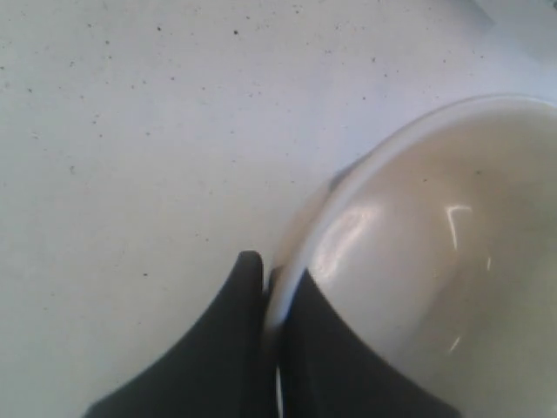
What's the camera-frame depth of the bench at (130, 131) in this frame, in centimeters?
15cm.
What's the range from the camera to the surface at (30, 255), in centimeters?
14cm.
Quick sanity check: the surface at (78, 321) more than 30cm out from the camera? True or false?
False.
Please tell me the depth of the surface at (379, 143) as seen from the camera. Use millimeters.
175mm.
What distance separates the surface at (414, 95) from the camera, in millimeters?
181mm.
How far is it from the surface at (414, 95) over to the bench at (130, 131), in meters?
0.11m.
